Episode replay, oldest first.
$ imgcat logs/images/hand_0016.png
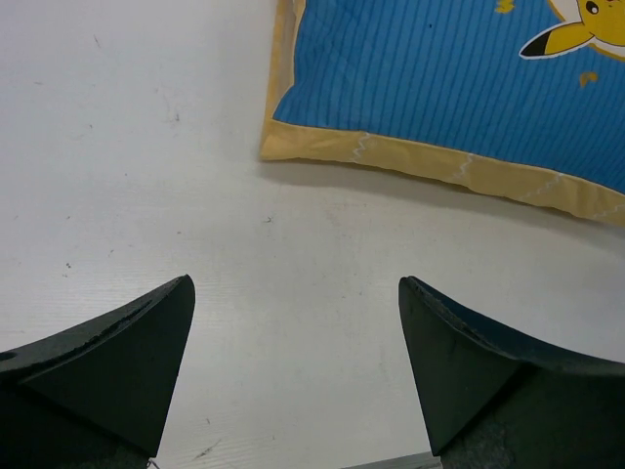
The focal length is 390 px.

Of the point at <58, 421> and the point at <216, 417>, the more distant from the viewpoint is the point at <216, 417>.
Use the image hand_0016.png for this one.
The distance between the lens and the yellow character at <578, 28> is 42 cm.
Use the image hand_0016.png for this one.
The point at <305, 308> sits 45 cm from the camera.
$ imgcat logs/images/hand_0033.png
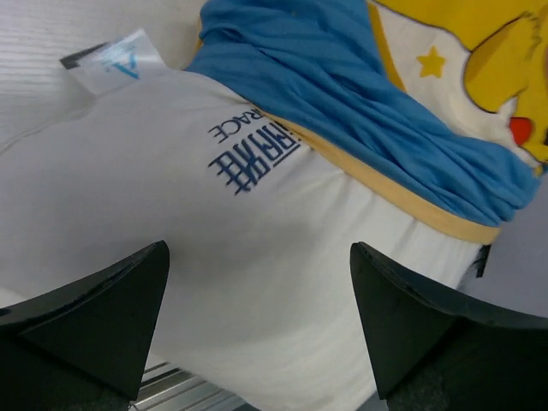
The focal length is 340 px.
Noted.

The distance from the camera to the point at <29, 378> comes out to 6 cm.
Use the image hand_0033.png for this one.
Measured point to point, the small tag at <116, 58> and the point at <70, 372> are 28 cm apart.
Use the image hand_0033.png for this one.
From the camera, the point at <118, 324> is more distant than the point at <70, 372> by 2 cm.
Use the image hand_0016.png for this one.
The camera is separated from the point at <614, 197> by 51 cm.
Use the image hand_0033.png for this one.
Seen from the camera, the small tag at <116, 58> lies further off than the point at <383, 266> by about 17 cm.
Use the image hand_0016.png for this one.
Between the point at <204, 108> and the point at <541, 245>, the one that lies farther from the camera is the point at <541, 245>.
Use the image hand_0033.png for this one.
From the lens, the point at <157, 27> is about 29 cm away.
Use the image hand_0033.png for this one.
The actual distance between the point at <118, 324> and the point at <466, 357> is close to 9 cm.
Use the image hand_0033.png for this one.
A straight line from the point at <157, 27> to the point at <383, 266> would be 29 cm long.
